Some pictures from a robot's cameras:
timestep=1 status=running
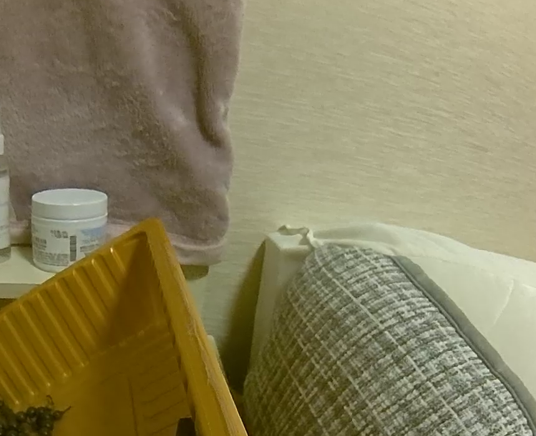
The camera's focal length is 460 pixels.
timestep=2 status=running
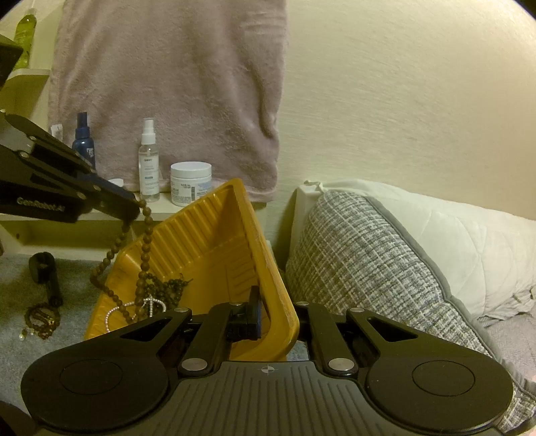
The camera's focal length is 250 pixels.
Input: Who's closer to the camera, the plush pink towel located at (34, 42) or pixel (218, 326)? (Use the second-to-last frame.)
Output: Looks like the plush pink towel located at (34, 42).
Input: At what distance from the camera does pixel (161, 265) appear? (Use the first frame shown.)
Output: 21.6 cm or so.
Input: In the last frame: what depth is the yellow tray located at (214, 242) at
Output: 33.4 cm from the camera.
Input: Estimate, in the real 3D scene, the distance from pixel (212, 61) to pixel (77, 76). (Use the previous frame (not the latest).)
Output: Somewhere around 11.3 cm.
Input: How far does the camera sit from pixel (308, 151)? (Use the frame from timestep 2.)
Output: Approximately 45.2 cm.
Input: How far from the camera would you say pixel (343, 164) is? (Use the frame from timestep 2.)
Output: Around 47.4 cm.
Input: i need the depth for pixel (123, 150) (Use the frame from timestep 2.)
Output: 35.2 cm.
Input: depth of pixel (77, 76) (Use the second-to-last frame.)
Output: About 36.0 cm from the camera.
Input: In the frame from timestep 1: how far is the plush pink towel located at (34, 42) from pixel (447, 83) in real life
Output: It comes to 42.6 cm.
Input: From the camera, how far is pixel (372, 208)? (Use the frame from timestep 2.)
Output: The camera is 29.2 cm from pixel (372, 208).
